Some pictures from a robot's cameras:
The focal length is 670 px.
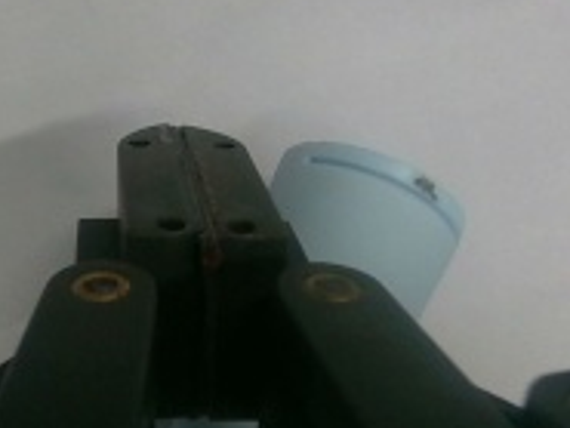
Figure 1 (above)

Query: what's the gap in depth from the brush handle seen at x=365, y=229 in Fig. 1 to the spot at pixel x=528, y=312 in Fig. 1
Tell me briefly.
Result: By about 4.6 centimetres.
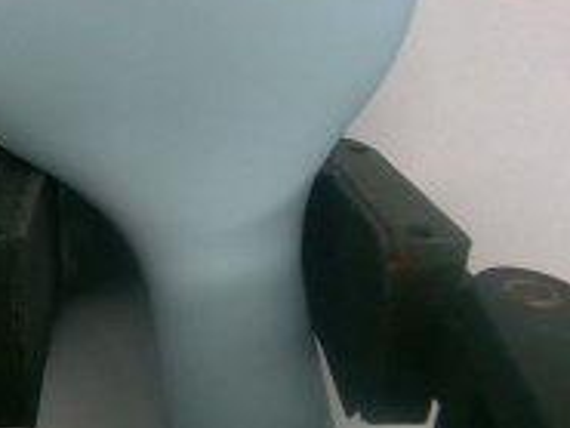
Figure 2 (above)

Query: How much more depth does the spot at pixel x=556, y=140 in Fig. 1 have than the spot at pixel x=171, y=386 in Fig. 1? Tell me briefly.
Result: Close to 6.7 centimetres.
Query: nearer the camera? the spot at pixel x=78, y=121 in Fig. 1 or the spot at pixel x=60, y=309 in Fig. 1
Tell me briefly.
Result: The spot at pixel x=60, y=309 in Fig. 1, it seems.
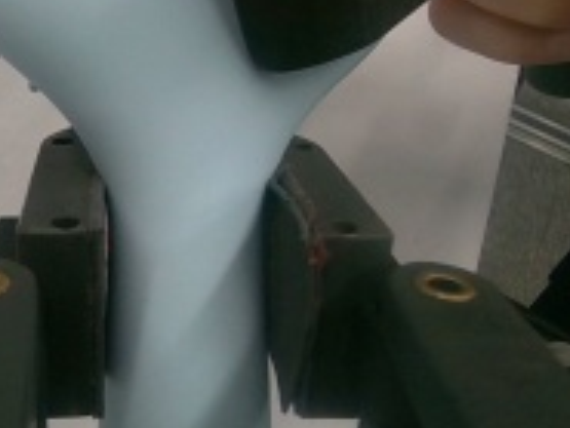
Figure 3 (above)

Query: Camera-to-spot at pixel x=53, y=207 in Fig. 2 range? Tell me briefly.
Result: Roughly 9.1 centimetres from the viewpoint.
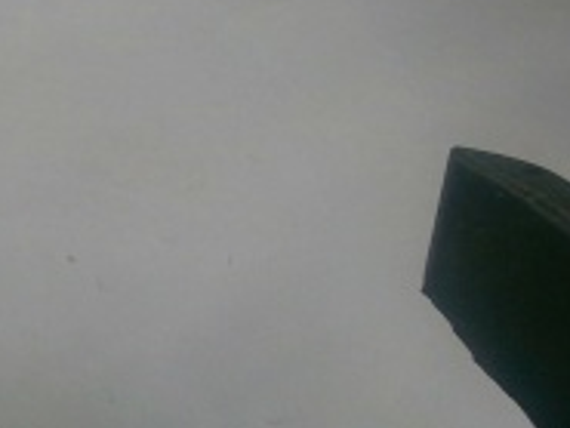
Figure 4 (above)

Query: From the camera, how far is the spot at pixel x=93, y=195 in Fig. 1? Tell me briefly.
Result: Looks like 11.3 centimetres.
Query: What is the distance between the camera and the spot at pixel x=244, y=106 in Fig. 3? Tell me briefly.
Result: Estimated at 8.6 centimetres.
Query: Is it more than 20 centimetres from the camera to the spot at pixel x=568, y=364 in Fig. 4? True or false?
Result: false
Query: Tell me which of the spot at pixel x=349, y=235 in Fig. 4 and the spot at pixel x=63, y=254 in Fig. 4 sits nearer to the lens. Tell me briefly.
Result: Should be the spot at pixel x=63, y=254 in Fig. 4.
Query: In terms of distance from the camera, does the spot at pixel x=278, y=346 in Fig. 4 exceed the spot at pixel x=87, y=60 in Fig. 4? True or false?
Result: false
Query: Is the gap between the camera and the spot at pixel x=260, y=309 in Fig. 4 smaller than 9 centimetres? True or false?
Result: false
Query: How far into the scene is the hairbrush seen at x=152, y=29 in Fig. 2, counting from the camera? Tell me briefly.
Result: Somewhere near 7.9 centimetres.
